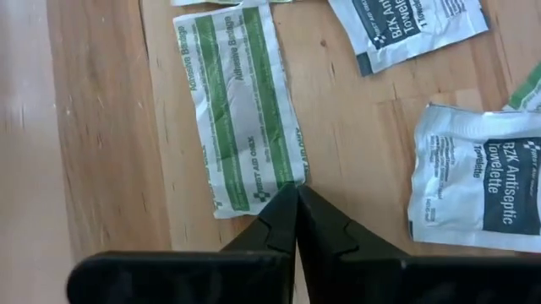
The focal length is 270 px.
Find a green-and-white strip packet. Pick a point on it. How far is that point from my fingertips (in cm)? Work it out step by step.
Where the fingertips would meet: at (297, 202), depth ~ 11.0 cm
Green-and-white strip packet: at (250, 135), depth ~ 11.1 cm
Ahead = object depth - fingertip depth = 11.1 - 11.0 = 0.1 cm
Right of the fingertips ~ -1.9 cm
Down from the fingertips ~ -2.7 cm
Straight-line distance = sqrt(ahead**2 + right**2 + down**2) = sqrt(0.1**2 + (-1.9)**2 + (-2.7)**2) = 3.3 cm
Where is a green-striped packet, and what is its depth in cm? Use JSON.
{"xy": [525, 100], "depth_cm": 10.1}
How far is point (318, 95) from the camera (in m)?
0.111
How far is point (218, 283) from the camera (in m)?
0.035
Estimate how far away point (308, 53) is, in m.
0.111
